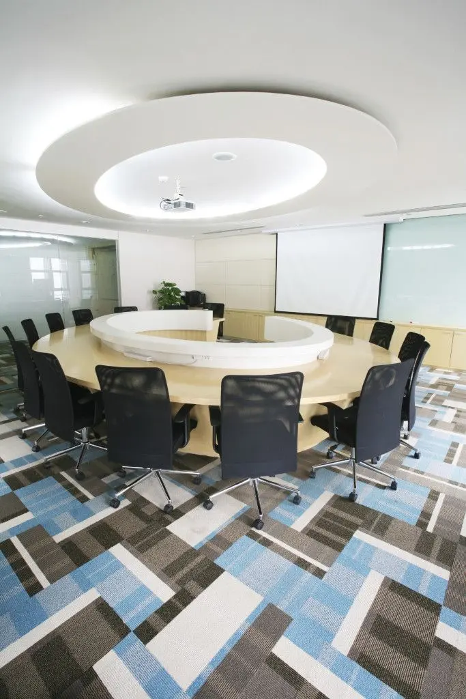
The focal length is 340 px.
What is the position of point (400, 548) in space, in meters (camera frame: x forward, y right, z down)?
(2.30, 1.14, 1.35)

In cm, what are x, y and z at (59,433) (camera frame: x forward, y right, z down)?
(301, -153, 74)

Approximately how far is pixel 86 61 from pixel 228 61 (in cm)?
85

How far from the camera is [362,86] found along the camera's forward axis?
226 centimetres

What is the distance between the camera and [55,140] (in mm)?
2938

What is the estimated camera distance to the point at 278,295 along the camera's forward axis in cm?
946

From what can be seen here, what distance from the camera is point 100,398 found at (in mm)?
3189

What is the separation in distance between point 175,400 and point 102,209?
14.8 ft

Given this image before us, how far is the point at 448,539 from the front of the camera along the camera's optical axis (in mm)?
2389

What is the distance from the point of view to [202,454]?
10.6ft

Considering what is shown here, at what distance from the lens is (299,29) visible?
175 cm

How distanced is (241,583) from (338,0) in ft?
10.0

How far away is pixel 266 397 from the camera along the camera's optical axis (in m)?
2.29

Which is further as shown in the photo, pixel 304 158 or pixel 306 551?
pixel 304 158

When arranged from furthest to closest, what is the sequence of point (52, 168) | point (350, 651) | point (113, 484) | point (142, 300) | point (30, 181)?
1. point (142, 300)
2. point (30, 181)
3. point (52, 168)
4. point (113, 484)
5. point (350, 651)

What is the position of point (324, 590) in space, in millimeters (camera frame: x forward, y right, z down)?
(1979, 532, 1399)

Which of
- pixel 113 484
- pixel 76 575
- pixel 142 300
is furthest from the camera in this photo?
pixel 142 300

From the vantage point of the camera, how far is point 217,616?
5.94ft

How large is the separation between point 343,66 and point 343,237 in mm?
6433

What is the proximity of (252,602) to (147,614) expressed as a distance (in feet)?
1.87

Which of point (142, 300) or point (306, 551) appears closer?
point (306, 551)

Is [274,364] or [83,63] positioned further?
[274,364]

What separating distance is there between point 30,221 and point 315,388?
7.54 metres
